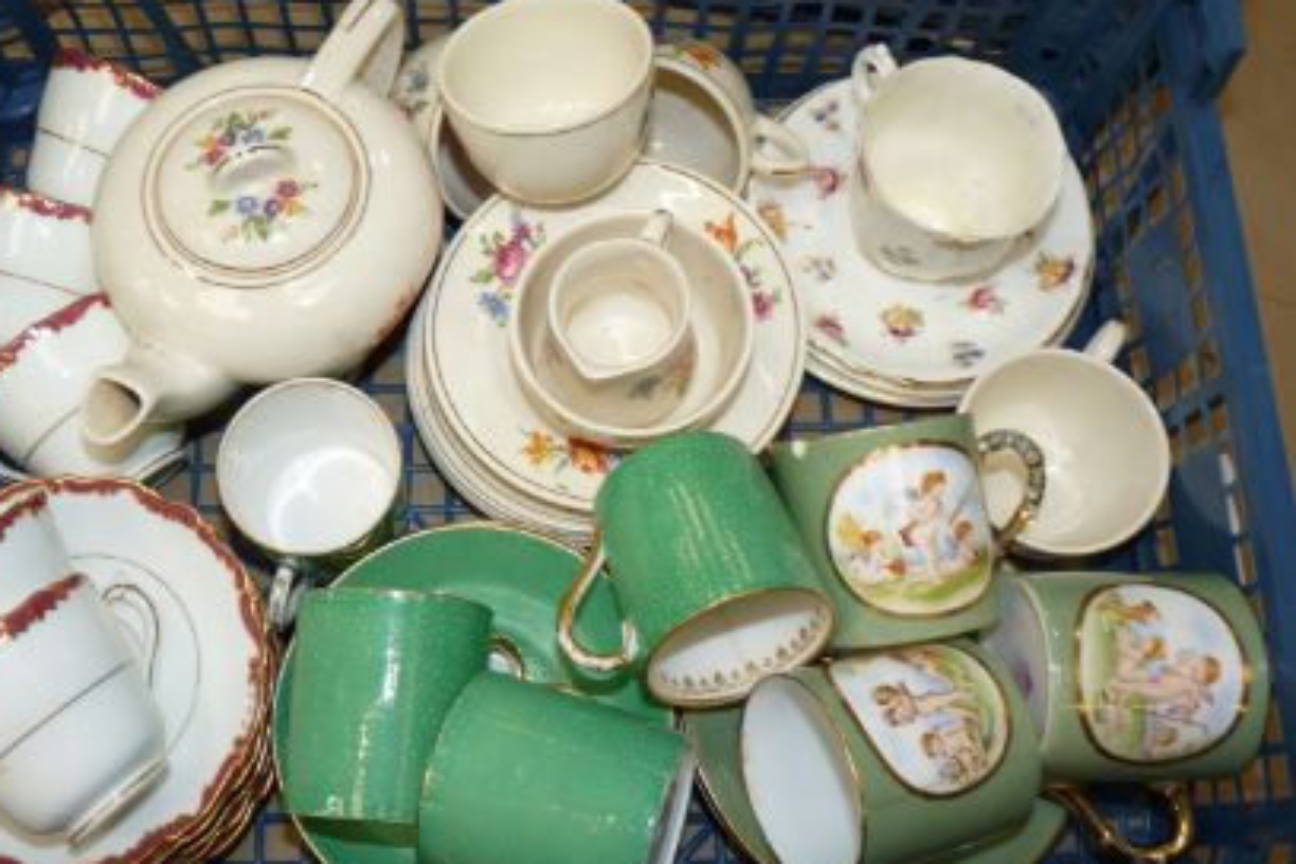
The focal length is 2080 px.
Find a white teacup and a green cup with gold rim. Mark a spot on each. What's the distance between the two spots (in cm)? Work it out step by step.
White teacup: pixel (39, 713), depth ≈ 62.9 cm
Green cup with gold rim: pixel (887, 763), depth ≈ 65.0 cm
Gap in the image plane ≈ 26.0 cm
Depth gap = 65.0 − 62.9 = 2.1 cm
Distance = √(gap in the image plane² + depth gap²) = √(26.0² + 2.1²) = 26.1 cm
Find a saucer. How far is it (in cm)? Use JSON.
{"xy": [179, 681], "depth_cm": 72.4}
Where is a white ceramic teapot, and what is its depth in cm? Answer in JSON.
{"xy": [262, 227], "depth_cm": 70.7}
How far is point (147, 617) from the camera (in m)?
0.732
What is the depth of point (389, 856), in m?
0.711
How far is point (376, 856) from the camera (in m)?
0.710
